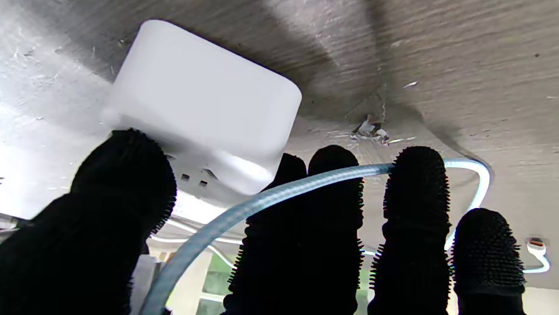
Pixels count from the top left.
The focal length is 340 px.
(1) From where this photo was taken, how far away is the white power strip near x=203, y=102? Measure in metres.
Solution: 0.091 metres
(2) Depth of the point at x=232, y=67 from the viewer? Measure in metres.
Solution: 0.095 metres
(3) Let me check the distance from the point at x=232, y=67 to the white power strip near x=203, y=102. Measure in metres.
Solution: 0.013 metres
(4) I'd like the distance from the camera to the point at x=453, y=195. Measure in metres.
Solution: 0.164 metres
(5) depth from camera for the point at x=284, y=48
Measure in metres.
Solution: 0.095 metres
